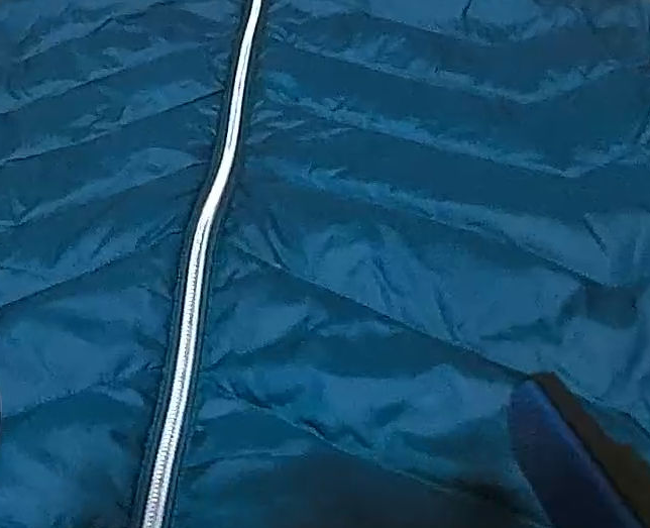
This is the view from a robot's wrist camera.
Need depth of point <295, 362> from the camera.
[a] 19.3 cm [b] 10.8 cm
a
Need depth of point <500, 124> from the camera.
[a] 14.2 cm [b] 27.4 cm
b
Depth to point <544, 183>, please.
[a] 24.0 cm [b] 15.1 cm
a
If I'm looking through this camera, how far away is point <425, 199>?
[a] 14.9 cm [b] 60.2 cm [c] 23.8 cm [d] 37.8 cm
c
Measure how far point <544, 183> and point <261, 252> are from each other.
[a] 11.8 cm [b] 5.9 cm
a
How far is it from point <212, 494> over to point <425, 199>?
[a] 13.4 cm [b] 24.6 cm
a
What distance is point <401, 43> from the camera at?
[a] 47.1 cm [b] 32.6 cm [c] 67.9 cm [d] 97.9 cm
b
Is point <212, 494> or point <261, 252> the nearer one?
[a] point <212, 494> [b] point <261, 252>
a
